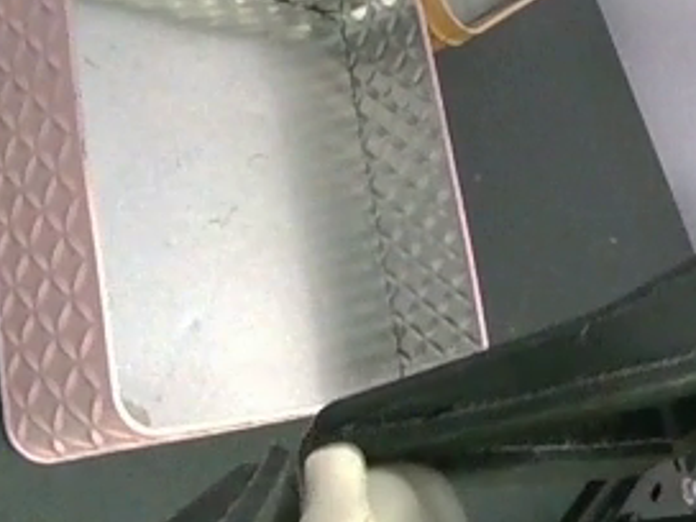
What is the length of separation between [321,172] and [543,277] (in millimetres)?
168

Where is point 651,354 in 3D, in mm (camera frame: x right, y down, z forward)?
(32, 10, 106)

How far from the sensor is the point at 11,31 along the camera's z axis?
0.999 feet

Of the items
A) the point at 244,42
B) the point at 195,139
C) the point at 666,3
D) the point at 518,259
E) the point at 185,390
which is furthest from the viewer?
the point at 666,3

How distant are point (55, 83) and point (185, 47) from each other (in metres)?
0.098

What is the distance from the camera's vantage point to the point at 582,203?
0.585 m

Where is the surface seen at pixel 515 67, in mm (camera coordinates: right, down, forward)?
(96, -111, 565)

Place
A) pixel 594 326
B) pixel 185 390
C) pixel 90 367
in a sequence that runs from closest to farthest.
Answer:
pixel 594 326
pixel 90 367
pixel 185 390

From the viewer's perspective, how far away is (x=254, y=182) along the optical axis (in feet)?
1.287

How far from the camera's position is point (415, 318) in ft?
1.389

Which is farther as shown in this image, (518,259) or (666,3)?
(666,3)

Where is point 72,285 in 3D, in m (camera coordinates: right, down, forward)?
(-0.073, 0.006, 0.287)

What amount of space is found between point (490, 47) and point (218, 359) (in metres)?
0.270

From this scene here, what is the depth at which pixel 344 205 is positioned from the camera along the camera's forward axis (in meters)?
0.423

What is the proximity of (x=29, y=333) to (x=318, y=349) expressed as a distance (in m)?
0.127

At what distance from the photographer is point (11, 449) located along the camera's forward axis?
0.999 feet

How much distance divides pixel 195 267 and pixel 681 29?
0.486 meters

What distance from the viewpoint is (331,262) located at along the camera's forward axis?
412 millimetres

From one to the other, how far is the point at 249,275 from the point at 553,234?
230 millimetres

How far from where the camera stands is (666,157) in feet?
2.455

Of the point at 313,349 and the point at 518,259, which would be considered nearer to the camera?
the point at 313,349

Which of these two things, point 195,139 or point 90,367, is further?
point 195,139

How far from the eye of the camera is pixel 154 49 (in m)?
0.370
